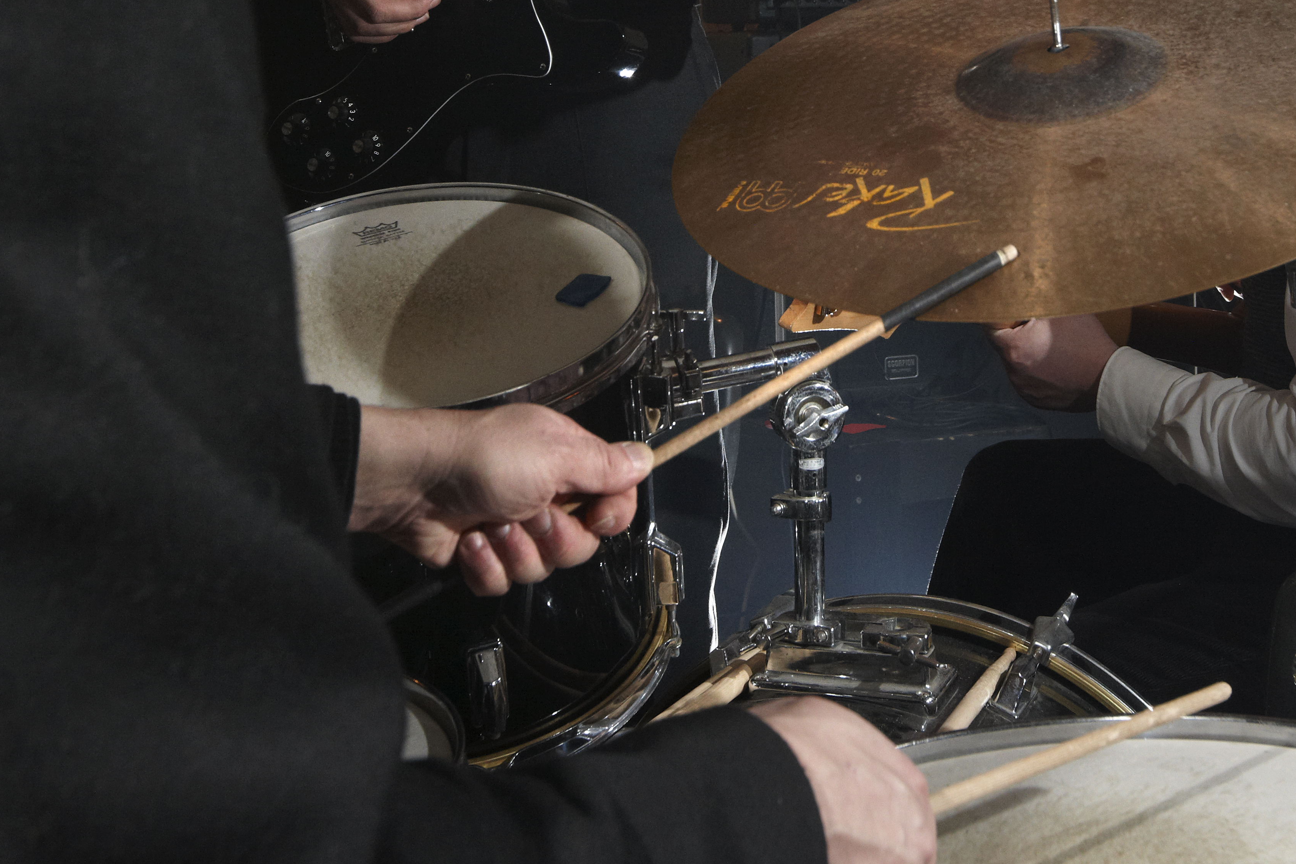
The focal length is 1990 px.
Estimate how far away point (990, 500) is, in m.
1.860
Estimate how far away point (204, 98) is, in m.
0.644
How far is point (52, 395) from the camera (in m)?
0.604
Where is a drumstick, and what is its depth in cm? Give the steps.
Position in the image: (768, 393)
Opposite edges: (384, 616), (1018, 250)
Apparent span = √((1018 - 384)² + (616 - 250)²) = 732 px
Actual span ≈ 36.3 cm
Depth = focal length · actual span / apparent span = 1990 · 36.3 / 732 = 98.7 cm
